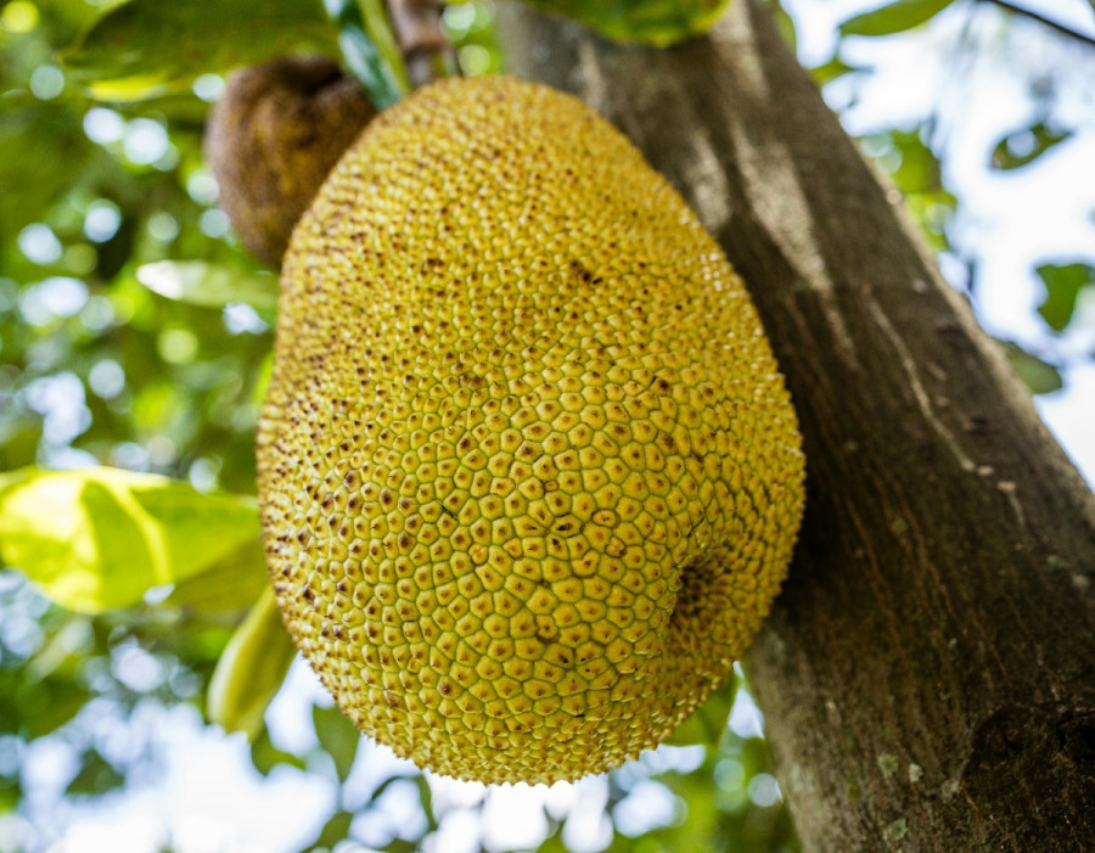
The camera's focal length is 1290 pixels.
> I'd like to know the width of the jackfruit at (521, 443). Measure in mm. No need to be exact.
298 mm
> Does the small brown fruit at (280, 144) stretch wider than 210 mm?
no
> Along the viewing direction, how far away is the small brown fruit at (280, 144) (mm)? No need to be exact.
814 mm
